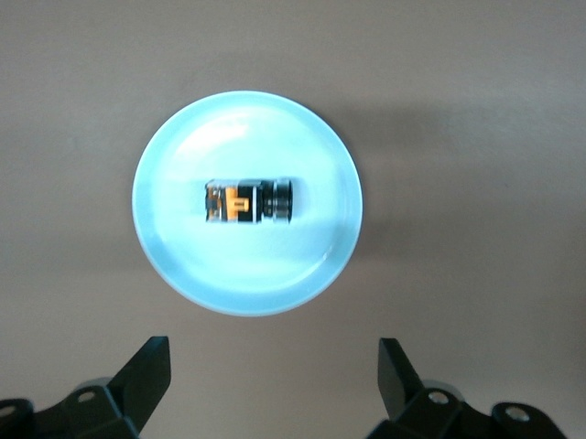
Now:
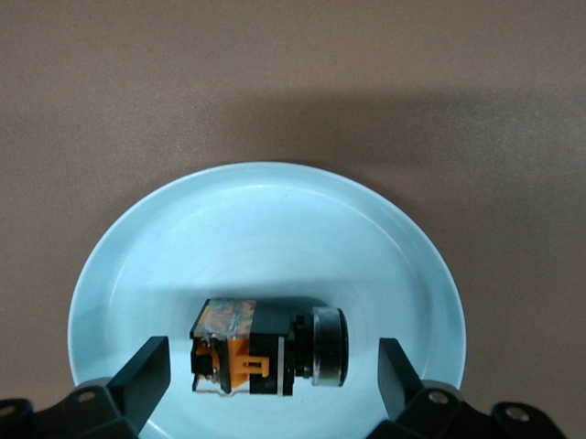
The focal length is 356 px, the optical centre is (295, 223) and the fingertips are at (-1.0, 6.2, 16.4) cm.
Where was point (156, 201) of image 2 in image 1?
[182, 117]
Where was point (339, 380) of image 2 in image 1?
[287, 215]
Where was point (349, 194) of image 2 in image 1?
[303, 117]
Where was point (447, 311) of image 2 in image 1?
[352, 189]
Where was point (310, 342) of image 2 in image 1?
[272, 194]
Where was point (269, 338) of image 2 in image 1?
[248, 188]
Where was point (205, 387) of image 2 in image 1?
[213, 218]
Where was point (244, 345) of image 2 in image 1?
[235, 192]
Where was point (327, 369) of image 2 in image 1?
[280, 209]
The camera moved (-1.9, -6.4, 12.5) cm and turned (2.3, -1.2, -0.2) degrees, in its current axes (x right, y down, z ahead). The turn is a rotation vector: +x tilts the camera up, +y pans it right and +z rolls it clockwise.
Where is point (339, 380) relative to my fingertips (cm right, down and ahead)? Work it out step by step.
Same point in image 1: (287, 215)
Lens distortion: small
Corrected for the turn = (287, 215) rotated by (-2.3, 1.2, 0.2) degrees = (294, 229)
Parallax in y = 229 - 380 = -151 px
Pixels from centre = 229 - 223 = 6 px
Depth = (focal length * move down - pixels from centre * move ahead) / parallax = (356 * (-6.4) - 6 * 12.5) / (-151) = (-2278.4 - 75) / (-151) = -2353.4 / (-151) = 15.6 cm
Right of the camera = (x - centre x) * depth / focal length = (339 - 295) * 15.6 / 356 = 1.9 cm
Down from the camera = (y - centre y) * depth / focal length = (380 - 223) * 15.6 / 356 = 6.9 cm
Offset = (right, down, depth) - fingertips = (1.9, 6.9, 15.6) - (-1.0, 6.2, 16.4) = (2.9, 0.7, -0.8) cm
Would the fingertips close on that exact spot? maybe
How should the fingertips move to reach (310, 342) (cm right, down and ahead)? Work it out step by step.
Same point in image 1: (272, 194)
Lens distortion: small
Corrected for the turn = (272, 194) rotated by (-2.3, 1.2, 0.2) degrees = (280, 208)
Parallax in y = 208 - 342 = -134 px
Pixels from centre = 208 - 223 = -15 px
Depth = (focal length * move down - pixels from centre * move ahead) / parallax = (356 * (-6.4) - (-15) * 12.5) / (-134) = (-2278.4 - (-187.5)) / (-134) = -2090.9 / (-134) = 15.6 cm
Right of the camera = (x - centre x) * depth / focal length = (310 - 295) * 15.6 / 356 = 0.7 cm
Down from the camera = (y - centre y) * depth / focal length = (342 - 223) * 15.6 / 356 = 5.2 cm
Offset = (right, down, depth) - fingertips = (0.7, 5.2, 15.6) - (-1.0, 6.2, 16.4) = (1.7, -1.0, -0.8) cm
Would the fingertips close on that exact spot? maybe
